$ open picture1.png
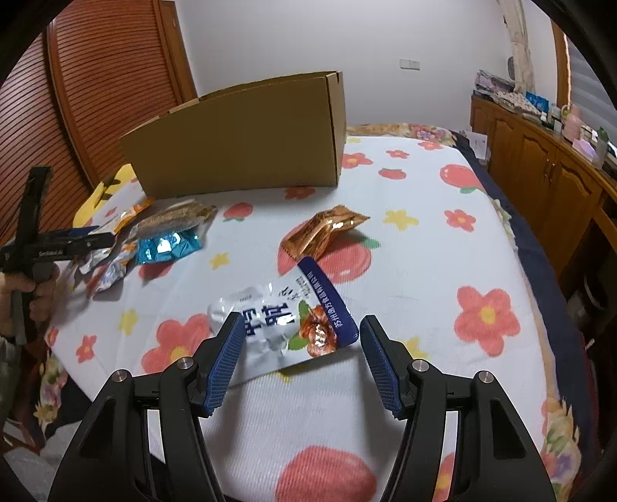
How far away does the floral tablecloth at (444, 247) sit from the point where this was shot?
0.171 m
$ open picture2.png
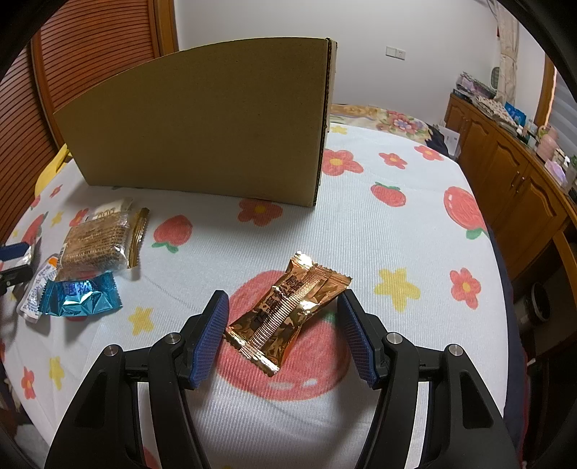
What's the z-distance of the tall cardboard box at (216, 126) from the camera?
0.128 m
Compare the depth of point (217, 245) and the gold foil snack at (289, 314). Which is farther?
Point (217, 245)
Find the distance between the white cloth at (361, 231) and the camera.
0.157 m
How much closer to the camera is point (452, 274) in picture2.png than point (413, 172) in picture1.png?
0.133 m
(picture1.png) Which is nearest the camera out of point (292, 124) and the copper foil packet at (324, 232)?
The copper foil packet at (324, 232)
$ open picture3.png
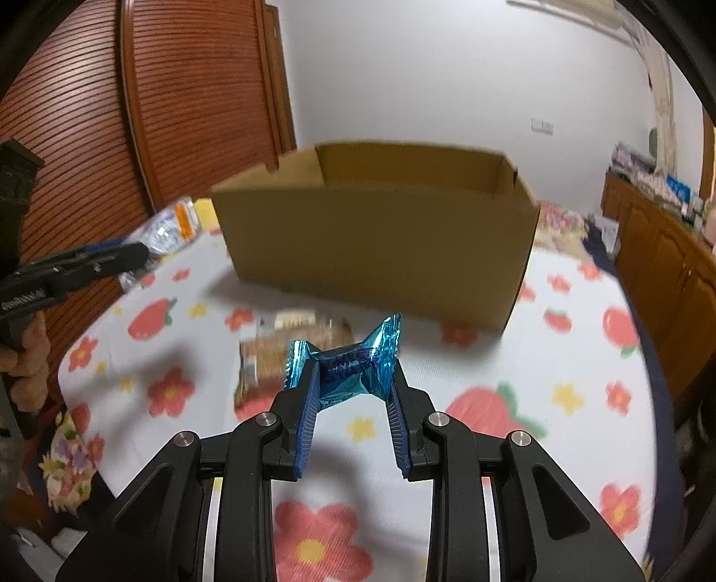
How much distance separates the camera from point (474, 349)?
0.214 m
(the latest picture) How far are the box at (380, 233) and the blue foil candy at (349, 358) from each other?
0.123 m
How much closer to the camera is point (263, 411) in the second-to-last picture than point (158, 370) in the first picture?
0.045 m
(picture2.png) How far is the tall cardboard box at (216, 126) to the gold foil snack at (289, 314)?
0.123 m
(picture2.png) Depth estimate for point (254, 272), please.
0.137 m
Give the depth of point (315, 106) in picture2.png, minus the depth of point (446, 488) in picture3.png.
0.057 m
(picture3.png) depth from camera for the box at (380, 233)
0.207 m
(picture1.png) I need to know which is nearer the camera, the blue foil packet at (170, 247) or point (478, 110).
The blue foil packet at (170, 247)
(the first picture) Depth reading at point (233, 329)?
0.104 m
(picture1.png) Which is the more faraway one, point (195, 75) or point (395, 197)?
Point (195, 75)
